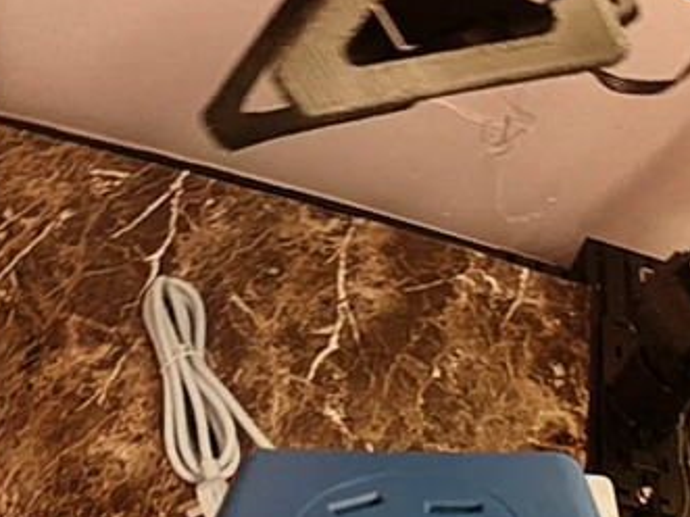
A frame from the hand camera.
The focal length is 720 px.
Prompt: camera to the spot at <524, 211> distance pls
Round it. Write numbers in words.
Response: seventy-three centimetres

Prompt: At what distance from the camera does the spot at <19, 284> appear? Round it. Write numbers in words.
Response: fifty-six centimetres

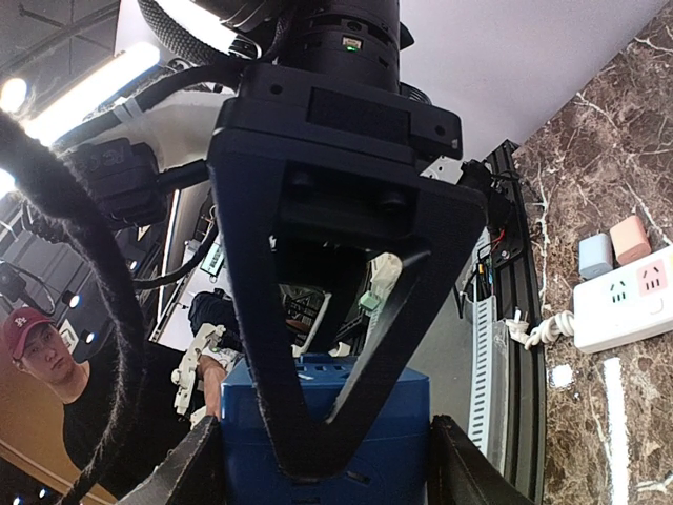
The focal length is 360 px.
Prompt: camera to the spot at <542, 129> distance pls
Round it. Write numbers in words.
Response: fifty-eight centimetres

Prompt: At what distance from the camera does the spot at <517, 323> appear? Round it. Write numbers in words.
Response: forty-three centimetres

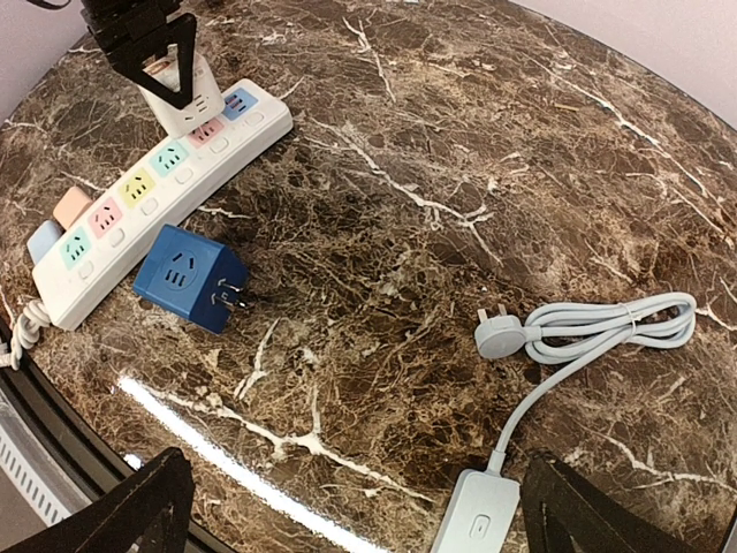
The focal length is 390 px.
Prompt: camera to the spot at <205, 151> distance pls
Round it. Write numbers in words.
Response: thirty-three centimetres

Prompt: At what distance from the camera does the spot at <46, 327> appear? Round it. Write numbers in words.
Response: thirty-one centimetres

